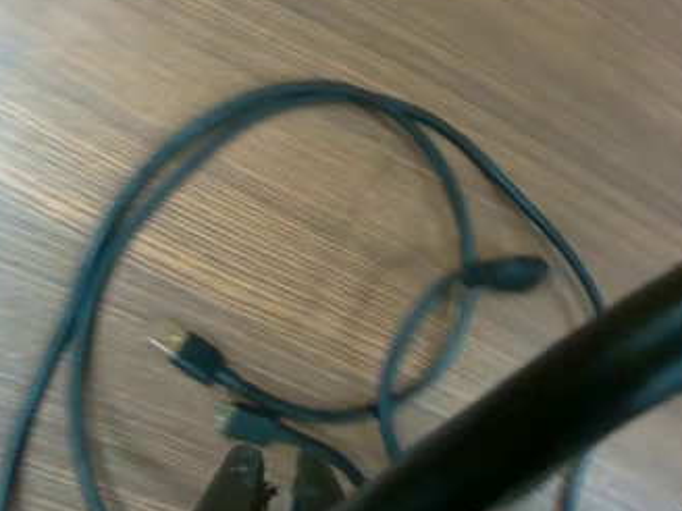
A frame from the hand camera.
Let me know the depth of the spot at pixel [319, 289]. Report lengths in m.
0.307
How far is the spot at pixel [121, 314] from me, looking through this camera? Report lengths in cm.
27.3
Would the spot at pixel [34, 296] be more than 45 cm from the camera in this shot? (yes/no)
No
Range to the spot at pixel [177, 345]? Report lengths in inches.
10.9
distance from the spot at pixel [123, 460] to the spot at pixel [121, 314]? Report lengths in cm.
5.9
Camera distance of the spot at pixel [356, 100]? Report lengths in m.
0.327
